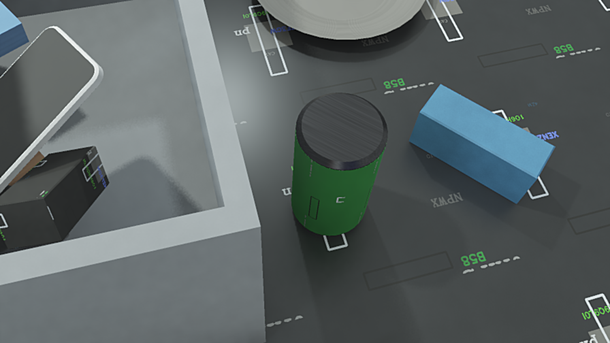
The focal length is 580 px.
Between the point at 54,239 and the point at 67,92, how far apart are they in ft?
0.322

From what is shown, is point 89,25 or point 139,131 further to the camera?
point 89,25

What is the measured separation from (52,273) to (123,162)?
0.286 meters

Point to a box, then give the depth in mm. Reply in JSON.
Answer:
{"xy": [51, 198], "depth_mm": 361}

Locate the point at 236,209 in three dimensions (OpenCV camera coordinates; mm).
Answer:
(-31, 17, 266)

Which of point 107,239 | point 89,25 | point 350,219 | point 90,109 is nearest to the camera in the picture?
point 107,239

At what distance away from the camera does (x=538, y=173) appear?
0.483 m

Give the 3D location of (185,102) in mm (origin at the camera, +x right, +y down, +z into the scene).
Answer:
(-115, -67, 558)

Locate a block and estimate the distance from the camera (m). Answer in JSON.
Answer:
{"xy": [480, 143], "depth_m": 0.495}

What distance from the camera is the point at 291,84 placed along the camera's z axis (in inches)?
22.79

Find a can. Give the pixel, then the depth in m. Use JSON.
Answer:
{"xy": [335, 161], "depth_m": 0.395}

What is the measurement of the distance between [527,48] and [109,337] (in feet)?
1.648

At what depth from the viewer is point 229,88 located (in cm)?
57.3

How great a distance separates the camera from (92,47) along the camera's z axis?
1.922 ft

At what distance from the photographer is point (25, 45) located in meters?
0.583

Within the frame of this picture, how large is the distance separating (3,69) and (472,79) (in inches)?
18.37

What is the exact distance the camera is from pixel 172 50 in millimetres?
590

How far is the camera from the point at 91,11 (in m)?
0.610

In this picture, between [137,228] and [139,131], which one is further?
[139,131]

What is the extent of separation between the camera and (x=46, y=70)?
40.2 centimetres
